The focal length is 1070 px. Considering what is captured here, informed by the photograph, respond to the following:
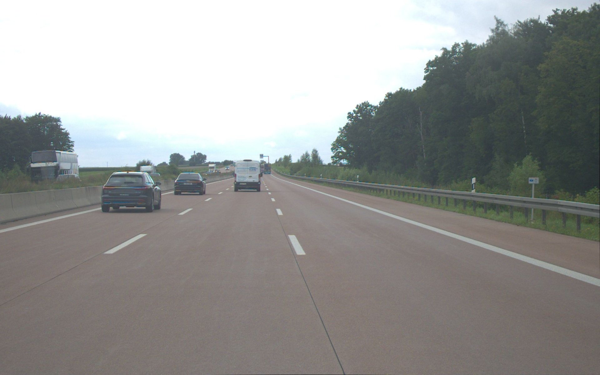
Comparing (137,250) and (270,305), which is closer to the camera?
(270,305)

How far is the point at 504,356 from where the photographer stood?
894 cm

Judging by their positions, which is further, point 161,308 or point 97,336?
point 161,308

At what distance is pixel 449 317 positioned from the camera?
11315 mm

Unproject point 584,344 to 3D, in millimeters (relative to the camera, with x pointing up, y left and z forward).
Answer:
(-1433, -2575, 9625)

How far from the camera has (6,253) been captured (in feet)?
63.3

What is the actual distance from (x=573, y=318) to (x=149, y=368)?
5.04 meters

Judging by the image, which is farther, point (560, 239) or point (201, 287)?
point (560, 239)

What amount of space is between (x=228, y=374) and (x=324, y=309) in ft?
12.9

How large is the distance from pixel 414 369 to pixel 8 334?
4.00 metres

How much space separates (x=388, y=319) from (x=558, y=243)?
12.9 meters

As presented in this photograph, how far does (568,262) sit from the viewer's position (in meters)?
18.2

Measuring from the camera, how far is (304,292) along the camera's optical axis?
13552 mm

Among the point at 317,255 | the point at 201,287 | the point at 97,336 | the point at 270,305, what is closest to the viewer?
the point at 97,336

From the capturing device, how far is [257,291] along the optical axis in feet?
44.5

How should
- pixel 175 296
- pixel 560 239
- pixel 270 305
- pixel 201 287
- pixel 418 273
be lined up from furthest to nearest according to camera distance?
pixel 560 239 → pixel 418 273 → pixel 201 287 → pixel 175 296 → pixel 270 305

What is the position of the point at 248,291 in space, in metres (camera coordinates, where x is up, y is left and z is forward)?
(-1.35, 0.62, 13.48)

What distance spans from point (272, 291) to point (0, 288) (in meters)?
3.49

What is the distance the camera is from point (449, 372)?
8.23 meters

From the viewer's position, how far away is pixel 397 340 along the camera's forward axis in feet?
32.0

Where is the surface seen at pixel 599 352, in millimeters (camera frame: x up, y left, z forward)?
(-1434, -2571, 9127)

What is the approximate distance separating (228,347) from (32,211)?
2547 cm

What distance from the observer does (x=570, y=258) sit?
18.9 metres
